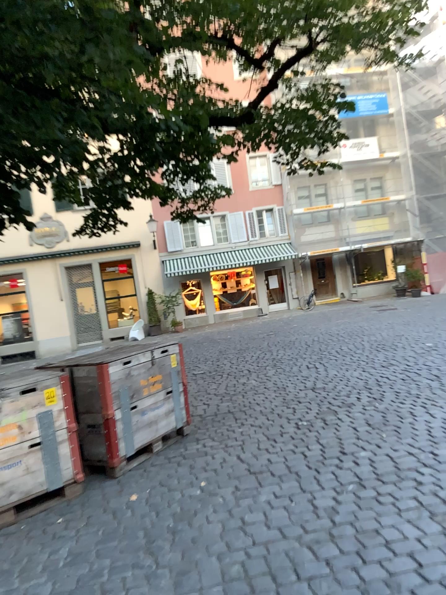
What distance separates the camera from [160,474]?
155 inches

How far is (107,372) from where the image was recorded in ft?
13.6

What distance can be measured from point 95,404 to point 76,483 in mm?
632

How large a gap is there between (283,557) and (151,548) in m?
0.78

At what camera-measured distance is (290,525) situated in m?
2.86

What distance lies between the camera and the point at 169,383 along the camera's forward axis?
4945mm

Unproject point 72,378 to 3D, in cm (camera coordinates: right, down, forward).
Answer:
(-128, 75, 418)

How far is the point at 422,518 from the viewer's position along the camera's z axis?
2.77 meters

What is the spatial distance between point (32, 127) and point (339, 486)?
3639mm

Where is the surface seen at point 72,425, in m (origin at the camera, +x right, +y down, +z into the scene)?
(-1.17, 1.05, 3.82)

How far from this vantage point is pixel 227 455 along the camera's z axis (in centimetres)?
418

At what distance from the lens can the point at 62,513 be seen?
344cm

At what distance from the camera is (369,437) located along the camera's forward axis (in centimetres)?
418

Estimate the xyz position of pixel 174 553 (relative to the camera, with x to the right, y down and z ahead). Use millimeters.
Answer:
(-265, 1454, 2719)

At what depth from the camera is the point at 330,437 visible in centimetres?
430

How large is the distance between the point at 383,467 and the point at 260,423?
1.59 m
